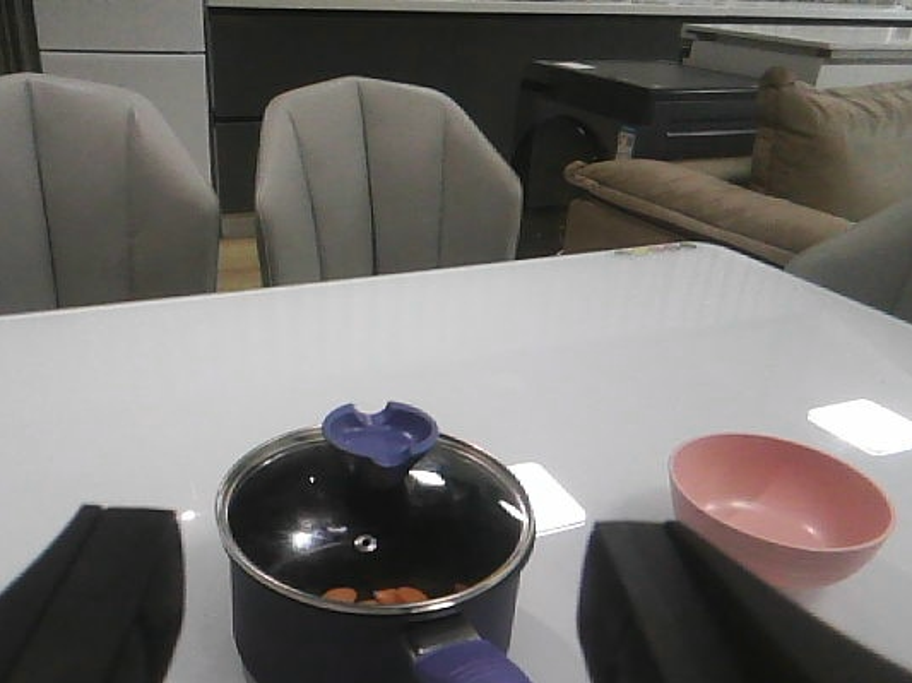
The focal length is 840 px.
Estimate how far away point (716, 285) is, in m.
1.06
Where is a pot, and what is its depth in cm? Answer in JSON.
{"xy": [367, 642], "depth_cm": 39.2}
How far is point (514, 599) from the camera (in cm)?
44.0
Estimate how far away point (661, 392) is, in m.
0.79
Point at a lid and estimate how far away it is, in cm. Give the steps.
Pixel: (373, 522)
Edges: (218, 514), (527, 503)
Span in the image = √((527 − 218)² + (514 − 503)²) = 309 px
Physical span ≈ 16.8 cm
Depth = focal length × physical span ÷ span in the image = 840 × 16.8 ÷ 309 = 45.7 cm
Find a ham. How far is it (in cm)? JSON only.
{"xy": [379, 596], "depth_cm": 40.0}
